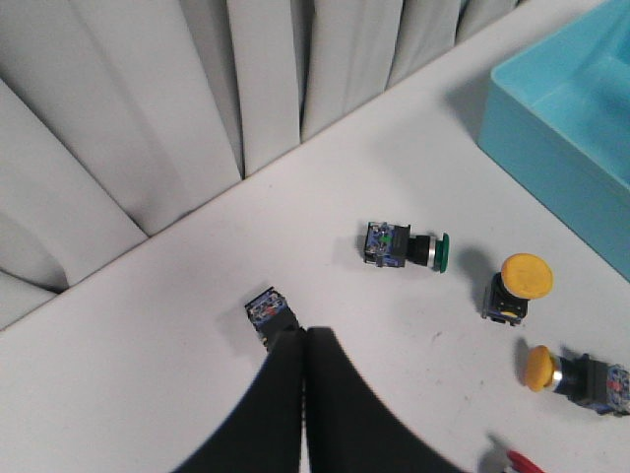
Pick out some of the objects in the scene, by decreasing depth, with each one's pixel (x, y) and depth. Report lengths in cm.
1. light blue plastic bin: [556, 119]; 53.9 cm
2. yellow push button switch: [539, 368]; 39.3 cm
3. yellow push button switch: [528, 276]; 38.1 cm
4. gray curtain: [119, 119]; 34.3 cm

